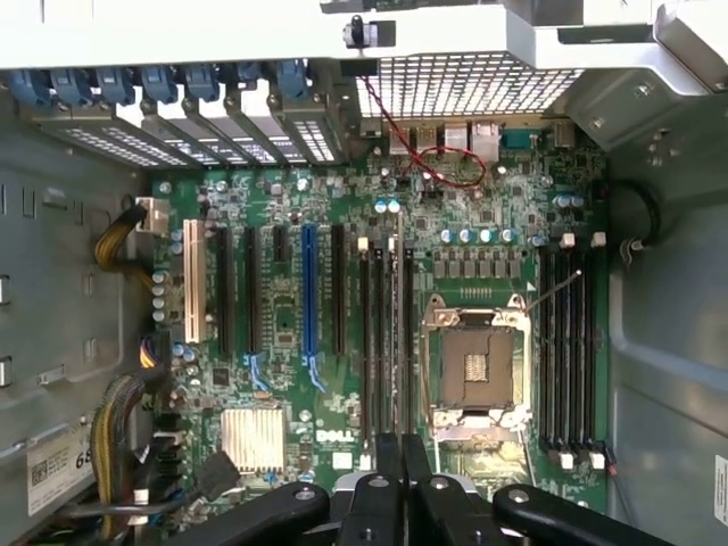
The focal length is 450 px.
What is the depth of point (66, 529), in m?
0.259
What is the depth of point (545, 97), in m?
0.249
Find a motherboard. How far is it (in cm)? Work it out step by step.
Position in the image: (339, 306)
Edges: (170, 335), (607, 318)
Size in pixels = √((607 - 170)² + (335 - 318)²) = 437 px
Actual size ≈ 31.1 cm
Distance from the camera = focal length × actual size / size in pixels = 450 × 31.1 / 437 = 32.0 cm
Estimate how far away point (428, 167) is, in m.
0.315
